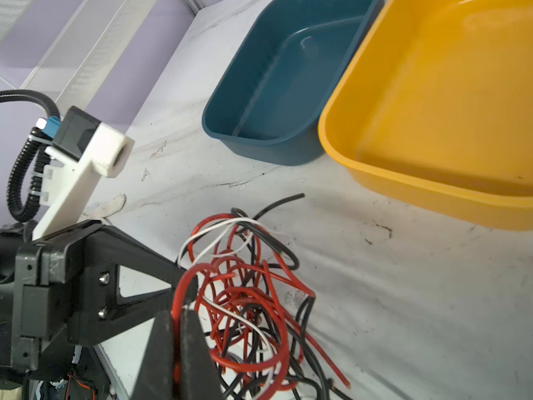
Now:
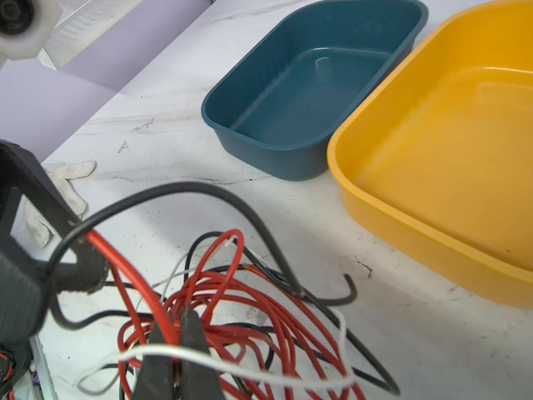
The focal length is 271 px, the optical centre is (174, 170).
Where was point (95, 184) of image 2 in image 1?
[128, 215]
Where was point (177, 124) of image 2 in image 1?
[187, 140]
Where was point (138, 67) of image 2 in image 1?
[143, 97]
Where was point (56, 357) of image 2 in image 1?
[128, 377]
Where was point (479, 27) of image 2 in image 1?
out of view
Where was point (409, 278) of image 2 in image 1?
[428, 228]
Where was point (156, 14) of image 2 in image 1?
[146, 45]
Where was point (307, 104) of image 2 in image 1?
[300, 87]
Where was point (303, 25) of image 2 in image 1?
[278, 15]
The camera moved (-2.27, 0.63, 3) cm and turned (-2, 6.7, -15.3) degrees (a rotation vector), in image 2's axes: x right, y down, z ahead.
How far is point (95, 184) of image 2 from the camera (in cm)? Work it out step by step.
In image 1: (128, 215)
Lens distortion: small
Without the rotation = (128, 215) rotated by (2, -6.7, 15.3) degrees = (86, 188)
Shift in x = 86 - 95 = -9 px, too small to triangulate
Depth ~ 44.8 cm
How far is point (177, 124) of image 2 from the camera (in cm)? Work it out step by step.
In image 1: (187, 140)
Lens distortion: small
Without the rotation = (187, 140) rotated by (2, -6.7, 15.3) degrees = (164, 131)
Shift in x = 164 - 177 = -13 px
Pixels from centre = 164 - 174 = -10 px
Depth = (focal length * move right - pixels from centre * move ahead) / shift = (271 * (-2.27) - (-10) * 3) / (-13) = (-615.17 - (-30)) / (-13) = -585.17 / (-13) = 45.0 cm
